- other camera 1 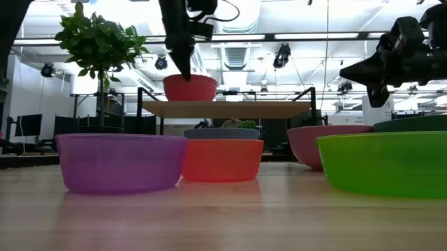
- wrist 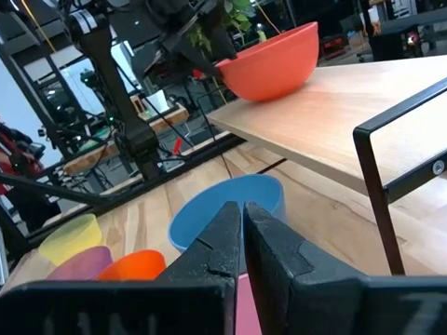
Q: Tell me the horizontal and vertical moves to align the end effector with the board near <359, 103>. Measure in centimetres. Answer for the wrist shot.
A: 11.7 cm right, 1.5 cm up
